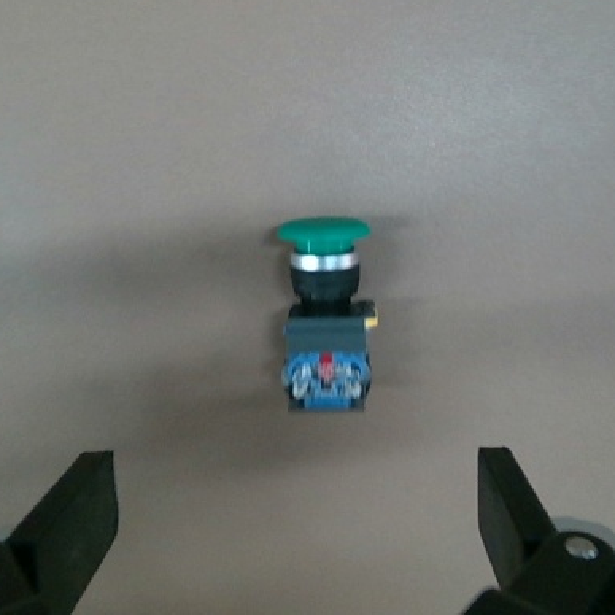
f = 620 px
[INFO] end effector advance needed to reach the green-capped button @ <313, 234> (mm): 105
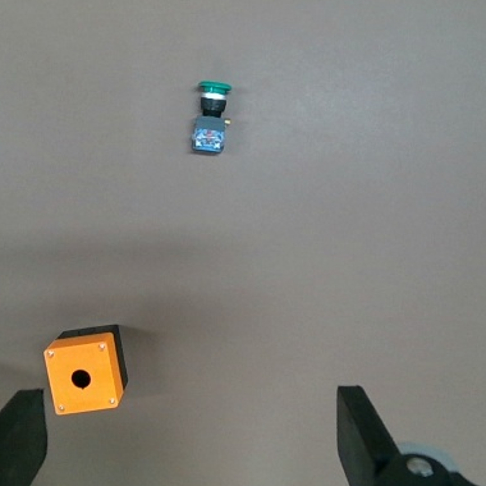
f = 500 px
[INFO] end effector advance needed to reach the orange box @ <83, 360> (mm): 373
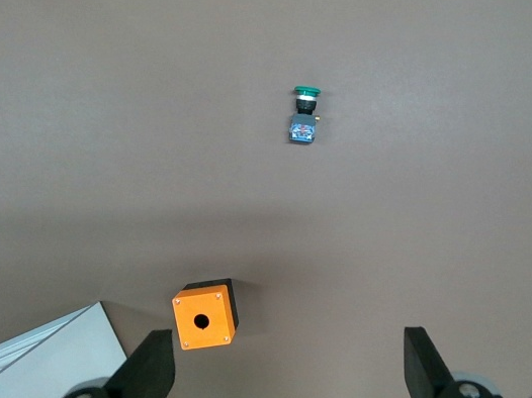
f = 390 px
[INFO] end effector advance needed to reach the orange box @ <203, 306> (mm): 373
